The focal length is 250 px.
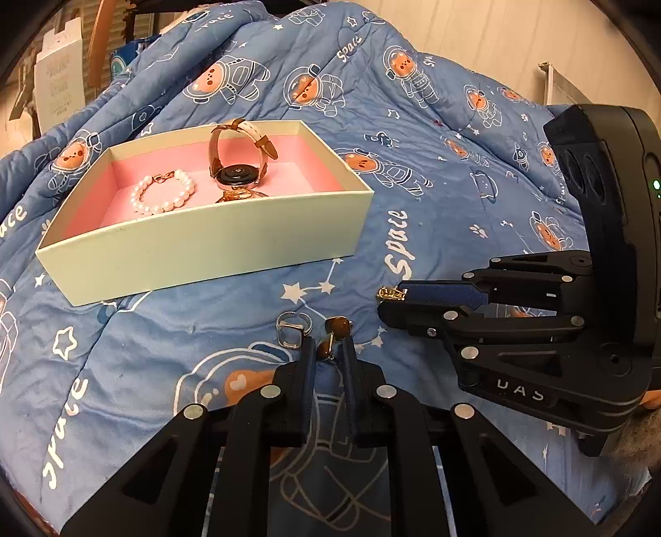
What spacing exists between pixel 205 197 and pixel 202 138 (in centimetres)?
6.5

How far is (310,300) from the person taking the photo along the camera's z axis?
0.14 meters

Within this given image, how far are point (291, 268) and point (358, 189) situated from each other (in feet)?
0.20

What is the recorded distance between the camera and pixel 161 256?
0.11 meters

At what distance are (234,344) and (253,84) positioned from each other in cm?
32.9

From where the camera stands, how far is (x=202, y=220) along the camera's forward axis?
0.10 m

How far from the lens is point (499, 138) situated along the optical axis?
0.39 m

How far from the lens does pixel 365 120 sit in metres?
0.35

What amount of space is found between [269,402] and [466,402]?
10.3 cm

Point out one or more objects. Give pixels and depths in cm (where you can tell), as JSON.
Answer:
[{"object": "silver ring", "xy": [291, 330]}, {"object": "amber-brown earring", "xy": [330, 336], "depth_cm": 12.6}]

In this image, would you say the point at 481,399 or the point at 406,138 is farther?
the point at 406,138

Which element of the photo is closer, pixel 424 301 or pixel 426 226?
pixel 424 301

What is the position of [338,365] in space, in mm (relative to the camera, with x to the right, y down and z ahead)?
(4, 42, 117)

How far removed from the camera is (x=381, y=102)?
0.36 meters

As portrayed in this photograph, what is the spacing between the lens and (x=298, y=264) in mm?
154

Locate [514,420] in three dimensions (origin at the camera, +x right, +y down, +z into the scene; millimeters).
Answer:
(108, 84, 102)

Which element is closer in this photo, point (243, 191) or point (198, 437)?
point (198, 437)

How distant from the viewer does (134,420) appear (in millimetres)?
75
